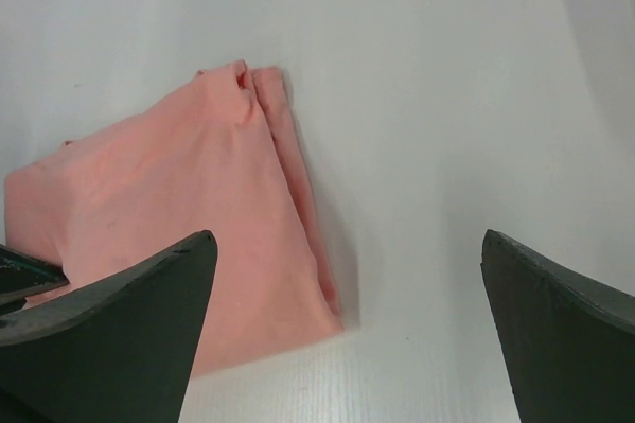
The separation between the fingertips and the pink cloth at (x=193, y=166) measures 25.5 cm.
